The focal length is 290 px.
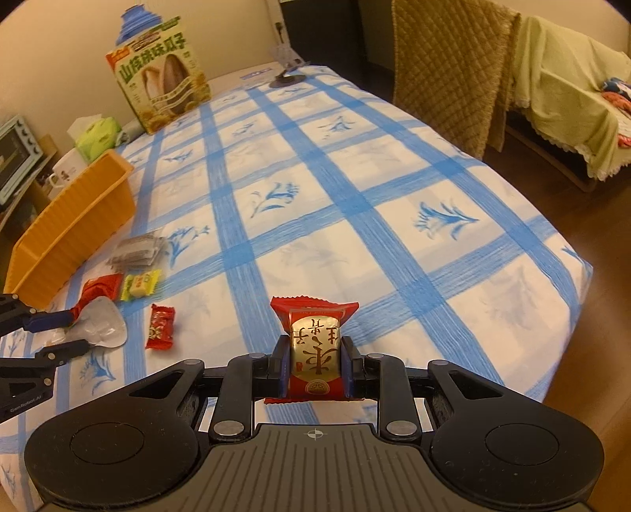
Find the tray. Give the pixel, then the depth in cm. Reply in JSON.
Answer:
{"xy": [75, 221], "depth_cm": 26.7}

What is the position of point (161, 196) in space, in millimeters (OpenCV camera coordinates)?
(-211, -105, 362)

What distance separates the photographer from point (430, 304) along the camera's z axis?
7.72 inches

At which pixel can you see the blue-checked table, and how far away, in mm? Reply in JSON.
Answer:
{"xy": [355, 189], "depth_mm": 284}

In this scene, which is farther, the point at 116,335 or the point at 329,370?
the point at 116,335

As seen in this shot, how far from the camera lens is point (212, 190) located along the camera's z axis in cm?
33.7

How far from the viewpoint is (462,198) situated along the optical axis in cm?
24.9

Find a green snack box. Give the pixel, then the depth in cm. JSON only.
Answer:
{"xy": [164, 75], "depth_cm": 49.4}

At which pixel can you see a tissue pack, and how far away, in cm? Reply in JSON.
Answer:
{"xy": [97, 136], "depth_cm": 57.1}

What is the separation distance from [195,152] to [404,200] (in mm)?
346

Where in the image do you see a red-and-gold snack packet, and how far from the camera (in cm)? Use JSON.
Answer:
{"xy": [314, 347], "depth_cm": 13.0}

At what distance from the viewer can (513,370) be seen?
15.3cm

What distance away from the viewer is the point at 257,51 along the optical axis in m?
1.04

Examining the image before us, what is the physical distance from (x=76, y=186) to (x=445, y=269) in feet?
1.87

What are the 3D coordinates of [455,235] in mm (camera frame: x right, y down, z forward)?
(118, -31, 226)

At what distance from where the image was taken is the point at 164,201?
35.1 centimetres

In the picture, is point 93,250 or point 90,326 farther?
point 93,250

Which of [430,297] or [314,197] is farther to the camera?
[314,197]

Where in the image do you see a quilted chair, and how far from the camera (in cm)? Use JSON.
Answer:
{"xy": [450, 67], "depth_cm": 60.3}

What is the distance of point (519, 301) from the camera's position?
0.588ft

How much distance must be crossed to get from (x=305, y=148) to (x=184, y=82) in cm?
45.2

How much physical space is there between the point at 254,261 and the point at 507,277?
0.689 feet

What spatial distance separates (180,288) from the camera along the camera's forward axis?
25.1 centimetres
